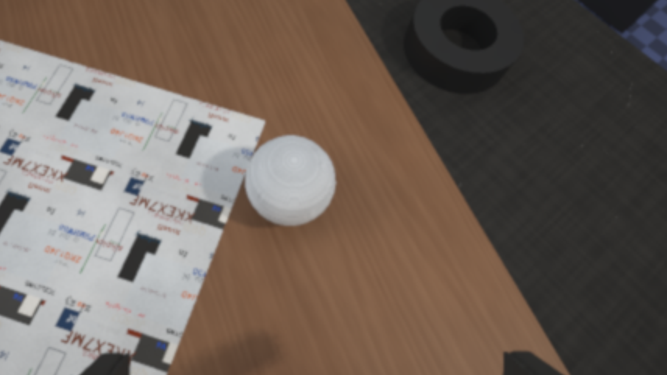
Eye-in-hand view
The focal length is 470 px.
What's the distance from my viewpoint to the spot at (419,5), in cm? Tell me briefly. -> Estimated at 26.7 cm.
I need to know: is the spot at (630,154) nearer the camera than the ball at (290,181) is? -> Nope.
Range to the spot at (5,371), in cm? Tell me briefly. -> Looks like 17.5 cm.
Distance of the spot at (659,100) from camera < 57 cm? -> Yep.
